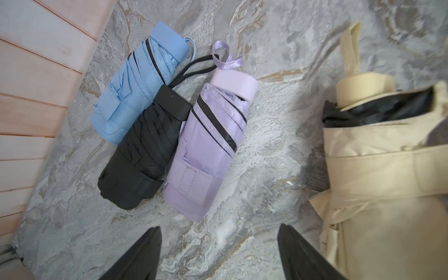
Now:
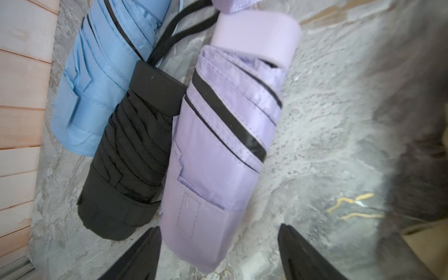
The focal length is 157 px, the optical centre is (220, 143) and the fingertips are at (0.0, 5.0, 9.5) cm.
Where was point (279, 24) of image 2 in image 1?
[246, 79]
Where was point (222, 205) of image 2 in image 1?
[209, 173]
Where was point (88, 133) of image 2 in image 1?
[119, 126]
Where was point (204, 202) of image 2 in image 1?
[199, 170]
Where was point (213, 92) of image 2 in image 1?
[209, 109]
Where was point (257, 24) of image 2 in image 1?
[235, 78]
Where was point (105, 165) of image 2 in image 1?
[130, 149]
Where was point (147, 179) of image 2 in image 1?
[158, 161]
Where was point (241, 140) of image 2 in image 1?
[223, 136]
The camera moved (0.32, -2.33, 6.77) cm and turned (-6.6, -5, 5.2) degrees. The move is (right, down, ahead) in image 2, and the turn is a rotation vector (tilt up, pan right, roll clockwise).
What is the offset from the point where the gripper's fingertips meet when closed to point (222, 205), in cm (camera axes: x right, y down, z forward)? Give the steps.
Same point in image 1: (209, 173)
Lens distortion: small
With the camera's turn undone = (209, 173) rotated by (6.6, 5, -5.2) degrees = (225, 155)
Parallax in y = 155 - 205 = -50 px
Pixels from centre = 155 - 143 = 12 px
Depth = (focal length * move down - pixels from centre * move ahead) / parallax = (157 * (-2.33) - 12 * 6.77) / (-50) = (-365.81 - 81.24) / (-50) = -447.05 / (-50) = 8.9 cm
Right of the camera: about 0.1 cm
Down from the camera: about 3.3 cm
From the fingertips = (right, down, depth) - fingertips = (0.1, 3.3, 8.9) - (0.0, 5.0, 9.5) = (0.1, -1.7, -0.6) cm
If I closed now, would that point be between the fingertips? no
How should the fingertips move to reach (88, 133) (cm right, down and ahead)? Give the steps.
Same point in image 1: (119, 126)
Lens distortion: small
With the camera's turn undone = (119, 126) rotated by (6.6, 5, -5.2) degrees = (134, 117)
Parallax in x = 134 - 88 = 46 px
Pixels from centre = 134 - 220 = -86 px
Depth = (focal length * move right - pixels from centre * move ahead) / parallax = (157 * 0.32 - (-86) * 6.77) / 46 = (50.24 - (-582.22)) / 46 = 632.46 / 46 = 13.7 cm
Right of the camera = (x - centre x) * depth / focal length = (88 - 220) * 13.7 / 157 = -11.5 cm
Down from the camera = (y - centre y) * depth / focal length = (133 - 143) * 13.7 / 157 = -0.9 cm
From the fingertips = (right, down, depth) - fingertips = (-11.5, -0.9, 13.7) - (0.0, 5.0, 9.5) = (-11.5, -5.9, 4.2) cm
If I closed now, would that point be between the fingertips? no
